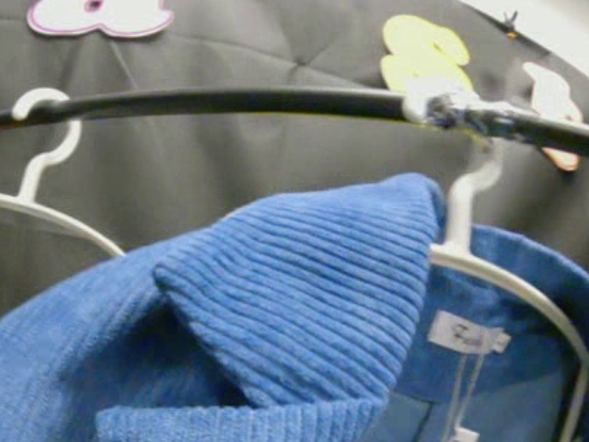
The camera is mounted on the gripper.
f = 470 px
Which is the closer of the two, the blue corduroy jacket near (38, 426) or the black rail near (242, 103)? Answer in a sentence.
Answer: Between the blue corduroy jacket near (38, 426) and the black rail near (242, 103), the one that comes first in depth is the blue corduroy jacket.
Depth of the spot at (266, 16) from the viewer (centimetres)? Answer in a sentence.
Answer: Seen from the camera, the spot at (266, 16) lies at a depth of 72.6 cm.
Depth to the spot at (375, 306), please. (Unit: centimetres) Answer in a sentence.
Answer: The distance from the camera to the spot at (375, 306) is 11.5 cm.
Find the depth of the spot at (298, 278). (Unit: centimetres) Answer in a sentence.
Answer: The estimated depth of the spot at (298, 278) from the camera is 11.8 cm.
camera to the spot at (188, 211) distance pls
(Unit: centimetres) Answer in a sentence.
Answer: The distance between the camera and the spot at (188, 211) comes out to 59.9 cm.
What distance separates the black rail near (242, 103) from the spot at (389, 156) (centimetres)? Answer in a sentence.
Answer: The Euclidean distance from the black rail near (242, 103) to the spot at (389, 156) measures 51.3 cm.
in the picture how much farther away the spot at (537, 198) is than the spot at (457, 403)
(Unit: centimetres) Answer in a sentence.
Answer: Relative to the spot at (457, 403), the spot at (537, 198) is further back by 61.6 cm.
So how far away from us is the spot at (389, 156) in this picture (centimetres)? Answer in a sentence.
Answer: The depth at the spot at (389, 156) is 71.1 cm.
